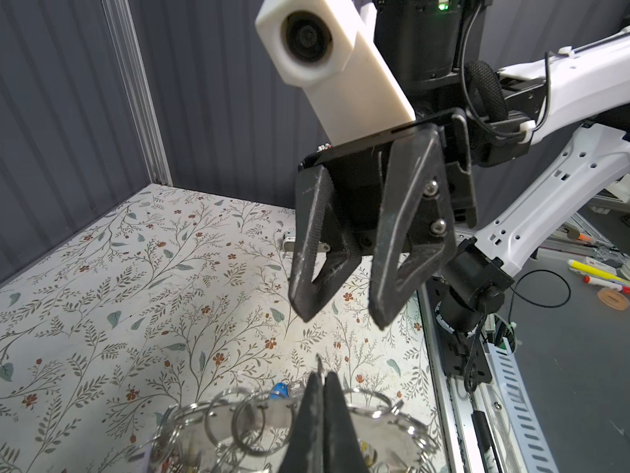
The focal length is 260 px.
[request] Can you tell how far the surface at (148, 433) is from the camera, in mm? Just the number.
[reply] 315
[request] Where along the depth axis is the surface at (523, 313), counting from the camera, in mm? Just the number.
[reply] 501
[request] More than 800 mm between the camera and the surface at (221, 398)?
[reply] nope
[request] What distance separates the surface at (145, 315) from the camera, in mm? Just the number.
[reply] 432
